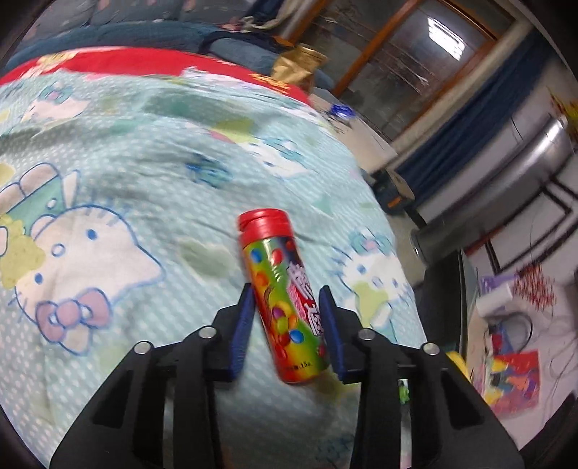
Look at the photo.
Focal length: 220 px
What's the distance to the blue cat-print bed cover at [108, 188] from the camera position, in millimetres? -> 88mm
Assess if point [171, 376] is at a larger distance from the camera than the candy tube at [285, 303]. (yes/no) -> No
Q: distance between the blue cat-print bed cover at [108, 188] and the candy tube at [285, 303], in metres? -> 0.112m
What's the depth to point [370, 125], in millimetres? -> 1943mm
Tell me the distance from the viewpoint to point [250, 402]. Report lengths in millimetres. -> 84mm
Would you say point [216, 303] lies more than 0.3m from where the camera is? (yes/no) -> No
